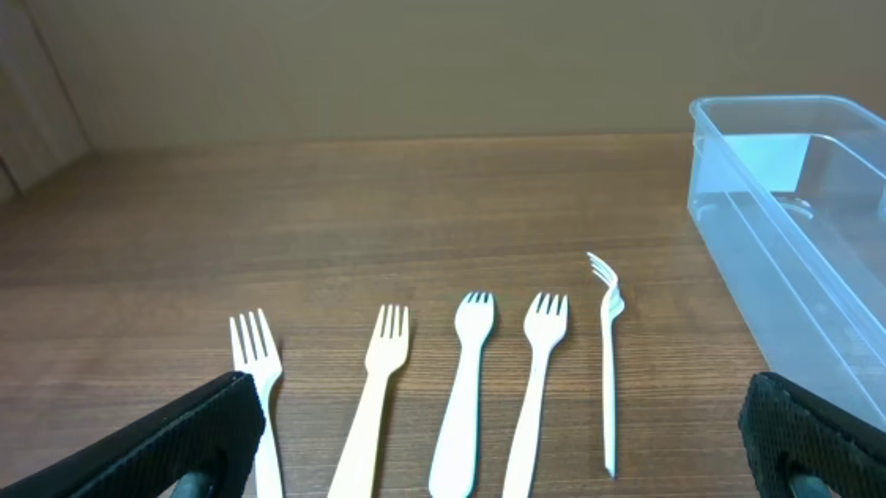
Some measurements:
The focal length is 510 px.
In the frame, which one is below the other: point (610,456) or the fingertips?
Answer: point (610,456)
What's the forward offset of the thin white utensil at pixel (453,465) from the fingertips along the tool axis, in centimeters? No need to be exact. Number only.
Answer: 11
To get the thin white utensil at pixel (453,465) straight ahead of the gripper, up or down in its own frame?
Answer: down
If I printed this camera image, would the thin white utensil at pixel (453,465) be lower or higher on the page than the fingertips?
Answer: lower
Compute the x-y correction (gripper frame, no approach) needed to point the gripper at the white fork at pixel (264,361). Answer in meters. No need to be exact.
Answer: left 0.15 and down 0.15
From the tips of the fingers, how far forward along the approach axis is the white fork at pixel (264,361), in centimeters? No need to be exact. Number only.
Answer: 18
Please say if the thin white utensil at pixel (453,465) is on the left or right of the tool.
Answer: left
